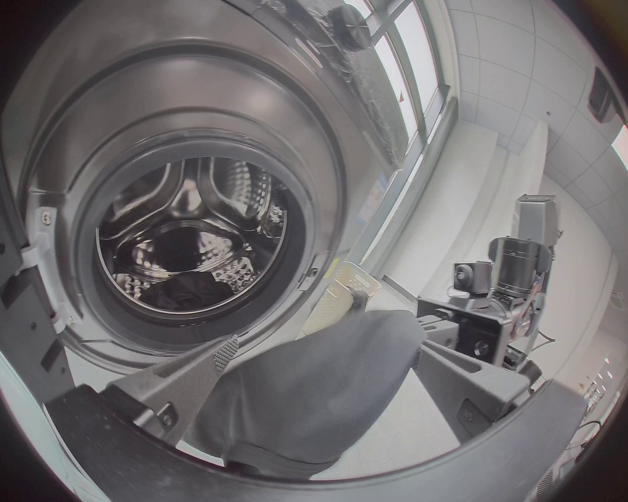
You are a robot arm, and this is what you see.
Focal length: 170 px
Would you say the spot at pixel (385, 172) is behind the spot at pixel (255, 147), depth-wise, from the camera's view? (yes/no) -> Yes.
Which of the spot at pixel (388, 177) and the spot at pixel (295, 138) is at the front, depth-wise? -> That's the spot at pixel (295, 138).
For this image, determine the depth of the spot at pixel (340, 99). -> Around 15.6 cm.
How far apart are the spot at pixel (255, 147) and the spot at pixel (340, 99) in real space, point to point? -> roughly 11.7 cm
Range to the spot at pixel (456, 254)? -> Roughly 174.4 cm.
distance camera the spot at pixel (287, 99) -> 13.2 cm from the camera.
